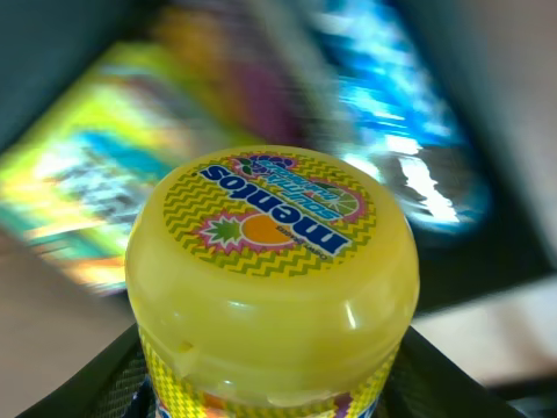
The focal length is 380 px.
- depth from camera for pixel (370, 188)
[mm] Leave out the unit.
= 77
- How far does the camera sit from pixel (273, 232)? [mm] Leave out the unit.
= 63
- Between pixel (274, 398) and pixel (528, 135), what's the distance? [mm] Leave out the unit.
= 214
- How much distance separates the camera from pixel (371, 265)? [mm] Leave out the unit.
= 60
- What's the camera's distance to pixel (65, 158)? [mm] Leave out the unit.
= 131
- hey which is further back, pixel (409, 343) or pixel (528, 135)
= pixel (528, 135)
- What's the distance to pixel (274, 398) from the camera position? [mm] Leave out the unit.
= 56
- Distance from pixel (370, 188) to pixel (273, 232)? [mm] Leave out the unit.
= 25
